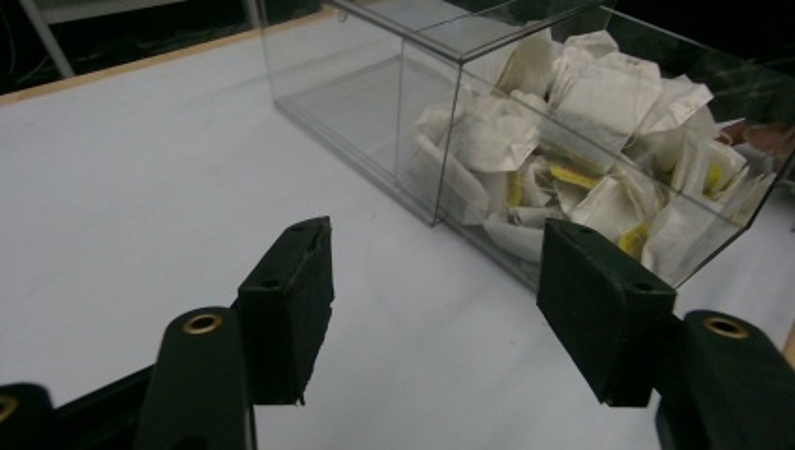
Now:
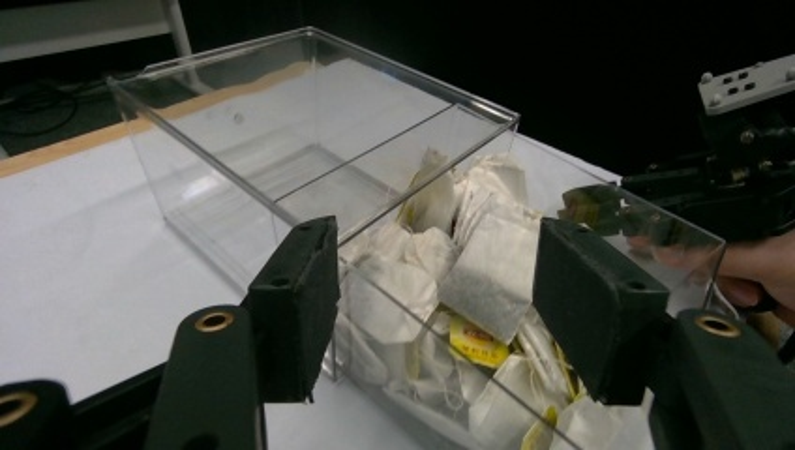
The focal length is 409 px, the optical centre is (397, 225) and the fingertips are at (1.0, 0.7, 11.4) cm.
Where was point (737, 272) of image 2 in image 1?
out of view
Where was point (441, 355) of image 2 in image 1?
[542, 182]
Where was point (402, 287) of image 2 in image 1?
[504, 132]
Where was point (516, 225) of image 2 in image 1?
[618, 71]
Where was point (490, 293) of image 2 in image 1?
[591, 127]
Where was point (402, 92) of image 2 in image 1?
out of view
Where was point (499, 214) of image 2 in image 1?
[602, 64]
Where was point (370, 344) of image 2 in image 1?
[476, 175]
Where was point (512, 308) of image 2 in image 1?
[612, 139]
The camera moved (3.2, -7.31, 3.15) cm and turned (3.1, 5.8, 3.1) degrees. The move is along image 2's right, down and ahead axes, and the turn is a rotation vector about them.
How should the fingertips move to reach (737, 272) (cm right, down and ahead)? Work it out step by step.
Match in image 1: out of view, so can't triangulate
Estimated depth ≈ 24.7 cm
Right of the camera ≈ 20.8 cm
Down from the camera ≈ 2.9 cm
Offset = (right, down, depth) - fingertips = (20.8, 2.9, 24.7) - (1.0, 0.7, 11.4) = (19.8, 2.2, 13.3) cm
Between the fingers? no
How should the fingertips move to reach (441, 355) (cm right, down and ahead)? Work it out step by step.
Match in image 1: (542, 182)
Lens distortion: small
Corrected for the turn = (542, 182) rotated by (-3.1, -5.8, -3.1) degrees = (494, 199)
Shift in y = 199 - 355 = -156 px
Pixels from centre = 199 - 225 = -26 px
Depth = (focal length · move down - pixels from centre · move ahead) / shift = (409 · (-7.31) - (-26) · 3.15) / (-156) = (-2989.79 - (-81.9)) / (-156) = -2907.89 / (-156) = 18.6 cm
Right of the camera = (x - centre x) · depth / focal length = (441 - 397) · 18.6 / 409 = 2.0 cm
Down from the camera = (y - centre y) · depth / focal length = (355 - 225) · 18.6 / 409 = 5.9 cm
Offset = (right, down, depth) - fingertips = (2.0, 5.9, 18.6) - (1.0, 0.7, 11.4) = (1.0, 5.2, 7.2) cm
Between the fingers? no
